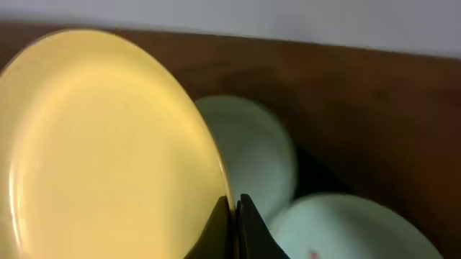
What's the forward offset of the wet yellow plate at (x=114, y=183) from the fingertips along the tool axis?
4.3 cm
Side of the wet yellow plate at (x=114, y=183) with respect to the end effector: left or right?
Left
